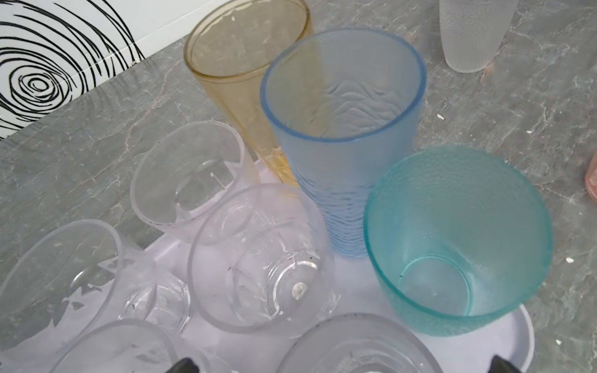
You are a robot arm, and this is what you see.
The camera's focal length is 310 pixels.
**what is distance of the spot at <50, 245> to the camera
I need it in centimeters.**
24.6 cm.

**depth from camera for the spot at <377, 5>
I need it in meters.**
0.427 m.

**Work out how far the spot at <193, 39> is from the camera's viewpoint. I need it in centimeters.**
21.8 cm.

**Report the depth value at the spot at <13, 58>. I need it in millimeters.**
501 mm.

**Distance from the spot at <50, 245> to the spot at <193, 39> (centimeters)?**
16.9 cm.

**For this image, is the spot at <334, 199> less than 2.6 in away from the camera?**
No.

